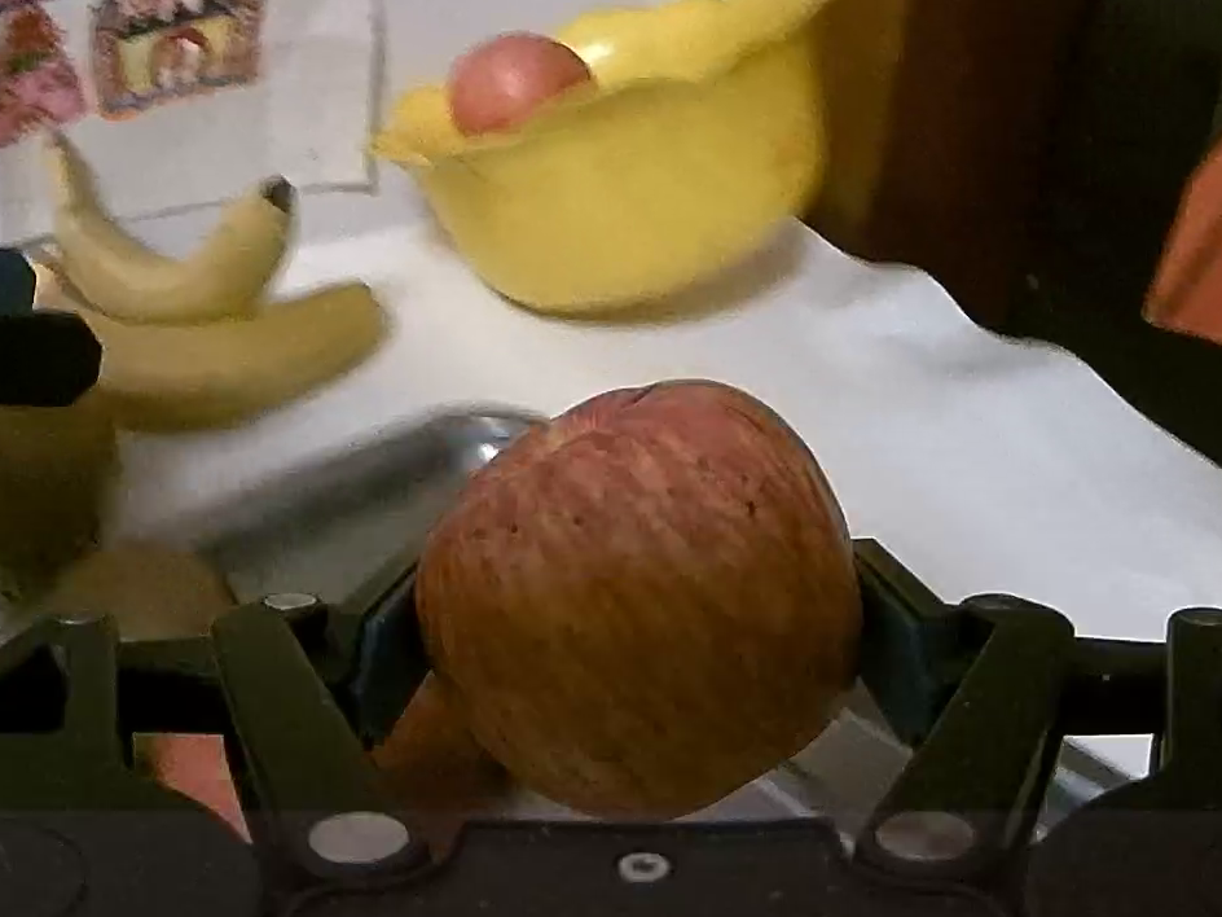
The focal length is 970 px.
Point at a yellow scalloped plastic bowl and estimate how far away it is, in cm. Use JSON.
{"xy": [644, 184], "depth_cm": 35.2}
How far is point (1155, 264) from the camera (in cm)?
67.6
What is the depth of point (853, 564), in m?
0.118
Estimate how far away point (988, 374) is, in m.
0.417
